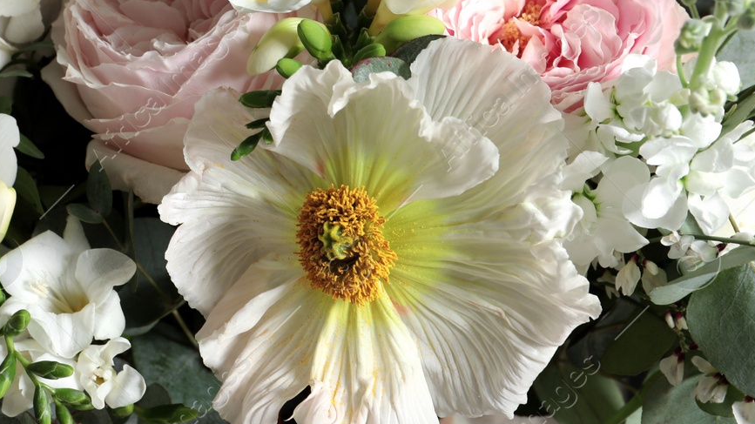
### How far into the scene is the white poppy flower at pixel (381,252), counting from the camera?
Roughly 385 millimetres

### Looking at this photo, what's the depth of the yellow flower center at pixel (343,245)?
Roughly 378 millimetres

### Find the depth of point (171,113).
Roughly 396 millimetres

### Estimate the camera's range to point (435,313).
Roughly 388 millimetres

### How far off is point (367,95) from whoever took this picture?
Roughly 363 millimetres

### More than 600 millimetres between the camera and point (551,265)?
No

